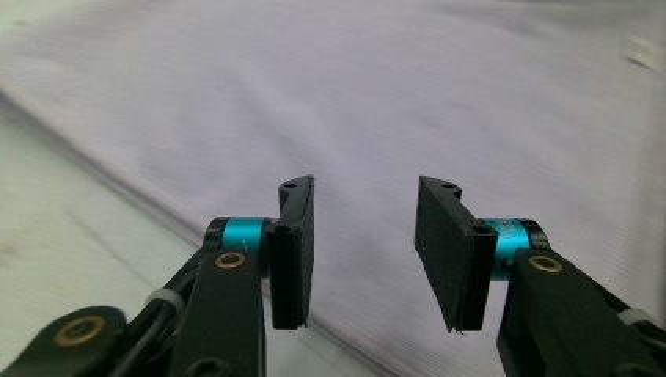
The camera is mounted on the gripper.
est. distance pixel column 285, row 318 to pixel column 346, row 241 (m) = 0.08
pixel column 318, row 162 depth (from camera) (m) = 0.19
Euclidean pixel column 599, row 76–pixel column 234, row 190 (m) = 0.26
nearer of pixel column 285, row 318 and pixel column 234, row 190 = pixel column 285, row 318
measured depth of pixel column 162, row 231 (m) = 0.16
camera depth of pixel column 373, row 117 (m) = 0.21
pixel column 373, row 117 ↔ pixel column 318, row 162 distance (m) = 0.05
